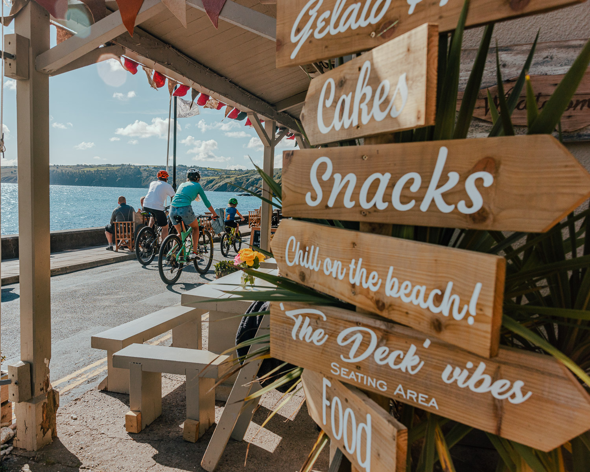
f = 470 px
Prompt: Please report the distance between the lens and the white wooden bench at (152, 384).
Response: I'd say 265.7 cm.

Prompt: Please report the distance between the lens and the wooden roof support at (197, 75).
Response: I'd say 384.8 cm.

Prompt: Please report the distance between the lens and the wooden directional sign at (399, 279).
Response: I'd say 128.1 cm.

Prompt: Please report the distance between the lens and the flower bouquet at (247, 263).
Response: I'd say 288.1 cm.

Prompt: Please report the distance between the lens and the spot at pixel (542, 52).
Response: I'd say 194.1 cm.

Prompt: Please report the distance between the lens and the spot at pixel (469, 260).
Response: I'd say 118.7 cm.

